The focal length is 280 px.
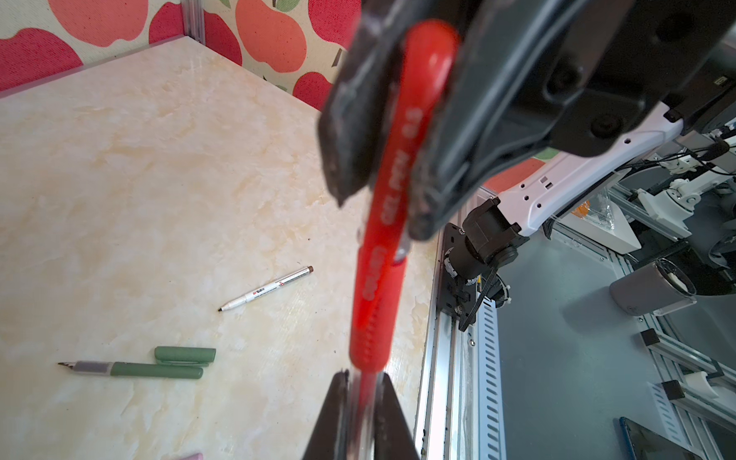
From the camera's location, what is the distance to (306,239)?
44.7 cm

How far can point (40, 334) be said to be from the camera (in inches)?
10.45

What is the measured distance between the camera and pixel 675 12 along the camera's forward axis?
7.5cm

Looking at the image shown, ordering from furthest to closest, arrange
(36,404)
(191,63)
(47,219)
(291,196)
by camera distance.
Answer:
(191,63)
(291,196)
(47,219)
(36,404)

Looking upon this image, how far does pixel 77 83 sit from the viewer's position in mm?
447

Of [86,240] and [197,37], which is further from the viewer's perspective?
[197,37]

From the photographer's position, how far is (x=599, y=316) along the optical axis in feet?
2.039

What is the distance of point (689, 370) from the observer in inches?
24.74

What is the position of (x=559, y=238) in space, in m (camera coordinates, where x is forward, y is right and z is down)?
(0.747, 0.500, 0.021)

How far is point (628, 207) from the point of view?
1023 millimetres

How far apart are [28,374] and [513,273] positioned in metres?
0.706

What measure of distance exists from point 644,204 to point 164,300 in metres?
1.469

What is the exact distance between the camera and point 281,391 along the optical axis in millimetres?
319

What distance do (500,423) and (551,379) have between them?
14.4 cm

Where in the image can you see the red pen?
(391, 188)

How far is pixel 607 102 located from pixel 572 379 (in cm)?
56.6

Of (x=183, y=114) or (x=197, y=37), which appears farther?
(x=197, y=37)

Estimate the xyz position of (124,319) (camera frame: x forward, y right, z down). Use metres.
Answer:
(0.298, -0.266, 0.091)
